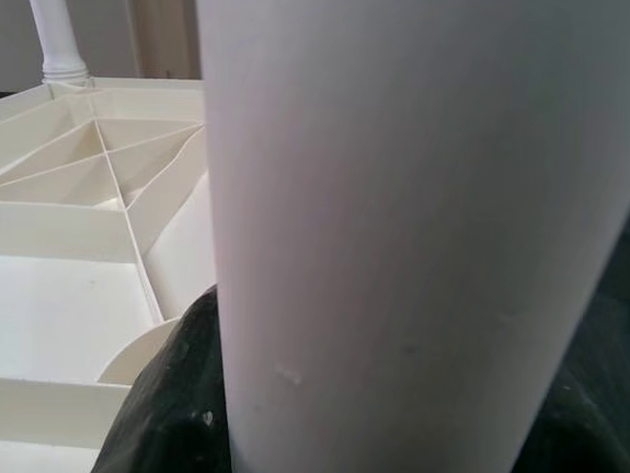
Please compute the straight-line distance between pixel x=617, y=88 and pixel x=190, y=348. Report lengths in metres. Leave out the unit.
0.059
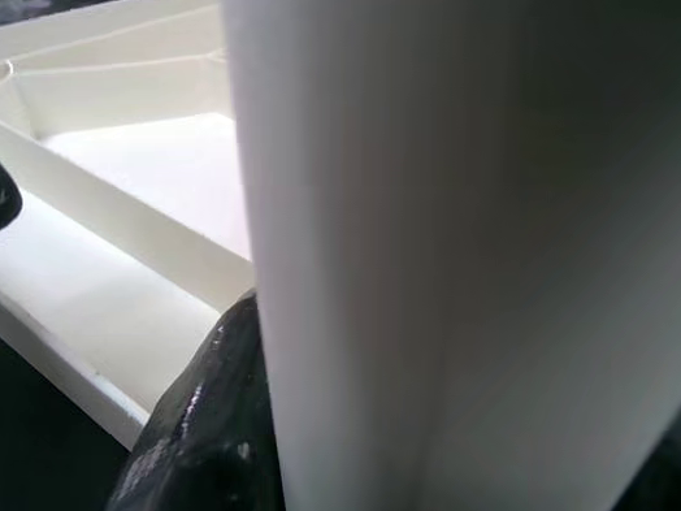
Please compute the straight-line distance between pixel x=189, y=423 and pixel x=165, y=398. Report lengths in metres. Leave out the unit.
0.009
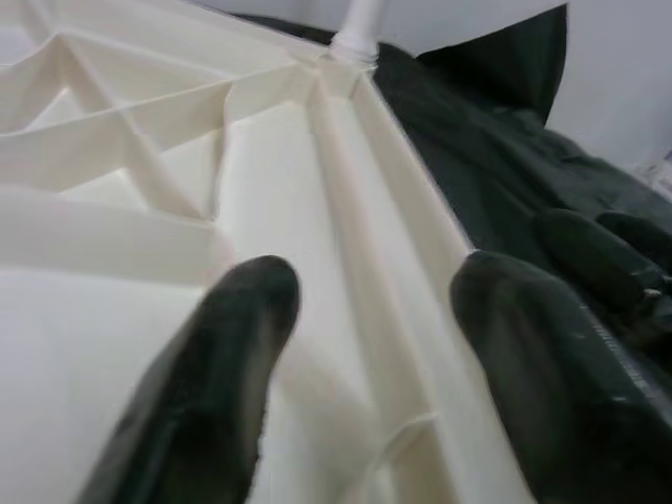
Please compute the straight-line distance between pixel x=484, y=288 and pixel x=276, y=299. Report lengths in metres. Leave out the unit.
0.041
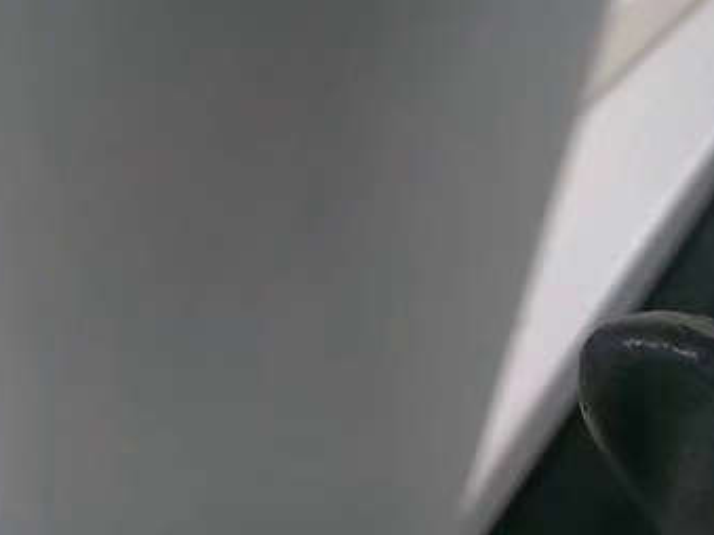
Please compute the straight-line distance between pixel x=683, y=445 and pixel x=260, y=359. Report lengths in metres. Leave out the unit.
0.046
